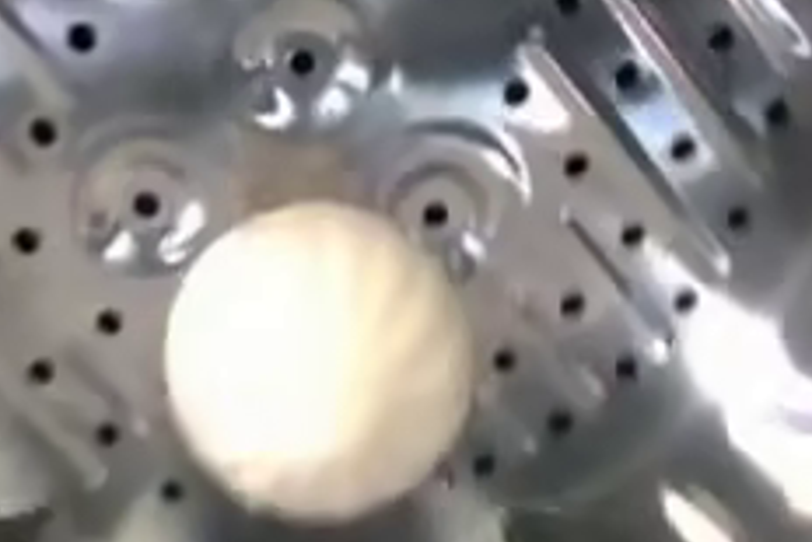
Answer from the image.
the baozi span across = 7.6 centimetres
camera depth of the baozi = 26.9 centimetres
